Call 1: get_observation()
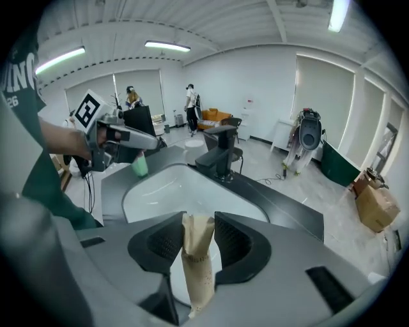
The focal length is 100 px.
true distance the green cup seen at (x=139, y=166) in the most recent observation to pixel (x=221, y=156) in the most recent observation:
33 centimetres.
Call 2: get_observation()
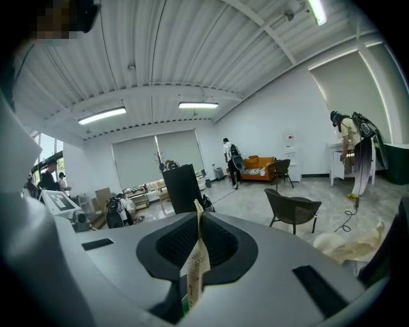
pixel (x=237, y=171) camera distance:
304 centimetres.
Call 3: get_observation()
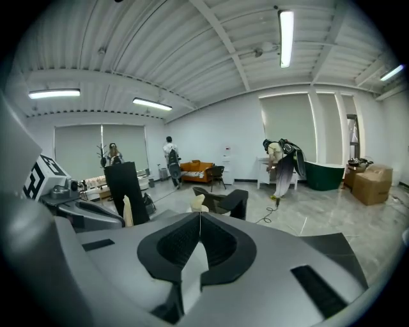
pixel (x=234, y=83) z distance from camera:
214 centimetres.
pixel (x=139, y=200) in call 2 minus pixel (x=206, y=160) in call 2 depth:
-138 centimetres.
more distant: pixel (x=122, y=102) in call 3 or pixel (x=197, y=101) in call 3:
Pixel (x=197, y=101) in call 3.
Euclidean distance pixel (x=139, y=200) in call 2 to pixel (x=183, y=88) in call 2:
362 centimetres.
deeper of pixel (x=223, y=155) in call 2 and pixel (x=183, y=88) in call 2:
Pixel (x=223, y=155) in call 2.
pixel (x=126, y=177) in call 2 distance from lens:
308 centimetres.
